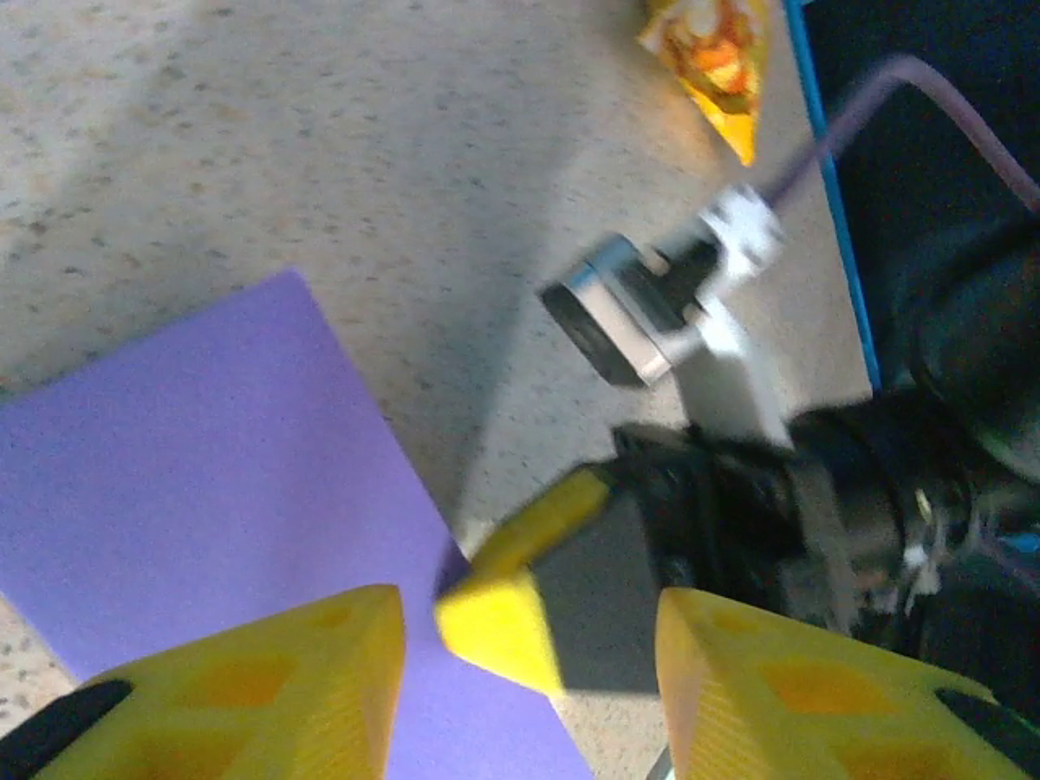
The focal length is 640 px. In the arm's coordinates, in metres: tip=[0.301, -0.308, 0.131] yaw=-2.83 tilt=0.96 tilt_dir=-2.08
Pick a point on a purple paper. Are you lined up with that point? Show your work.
Purple paper: at (212, 480)
Where the gripper would land, going straight down: (254, 553)
Offset right in the picture: about -0.011 m
Offset up in the picture: about 0.019 m
Picture right, in the arm's axes = (cos(yaw), sin(yaw)) = (cos(-2.83), sin(-2.83)) = (-0.952, -0.307)
Picture up, in the arm's axes = (-sin(yaw), cos(yaw)) = (0.307, -0.952)
Move = offset right * picture right + offset up * picture up = -0.011 * (-0.952, -0.307) + 0.019 * (0.307, -0.952) = (0.016, -0.015) m
Goal = tip + move = (0.301, -0.308) + (0.016, -0.015) = (0.317, -0.323) m
Length of the move = sqrt(0.016^2 + (-0.015)^2) = 0.022 m
Lined up (within 0.02 m)? 0.022 >= 0.02, so no
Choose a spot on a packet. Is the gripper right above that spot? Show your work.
Packet: at (709, 41)
Where the gripper would land, going straight down: (254, 553)
Offset right in the picture: about 0.210 m
Offset up in the picture: about 0.240 m
Picture right, in the arm's axes = (cos(yaw), sin(yaw)) = (cos(-2.83), sin(-2.83)) = (-0.952, -0.307)
Picture up, in the arm's axes = (-sin(yaw), cos(yaw)) = (0.307, -0.952)
Move = offset right * picture right + offset up * picture up = 0.210 * (-0.952, -0.307) + 0.240 * (0.307, -0.952) = (-0.126, -0.293) m
Goal = tip + move = (0.301, -0.308) + (-0.126, -0.293) = (0.175, -0.601) m
Length of the move = sqrt((-0.126)^2 + (-0.293)^2) = 0.319 m
Lined up (within 0.02 m)? 0.319 >= 0.02, so no
